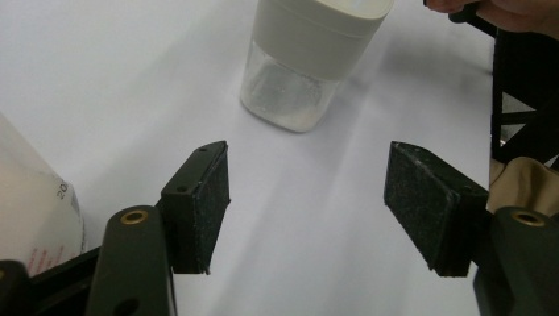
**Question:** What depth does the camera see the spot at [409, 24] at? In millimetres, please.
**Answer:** 361 mm.

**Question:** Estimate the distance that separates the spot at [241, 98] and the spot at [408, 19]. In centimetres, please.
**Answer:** 27.1 cm.

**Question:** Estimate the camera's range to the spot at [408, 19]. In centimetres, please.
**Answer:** 36.7 cm.

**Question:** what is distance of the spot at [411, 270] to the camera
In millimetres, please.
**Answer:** 210 mm.

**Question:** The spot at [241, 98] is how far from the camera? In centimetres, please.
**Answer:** 23.4 cm.

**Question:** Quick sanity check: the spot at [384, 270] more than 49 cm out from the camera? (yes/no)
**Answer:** No.

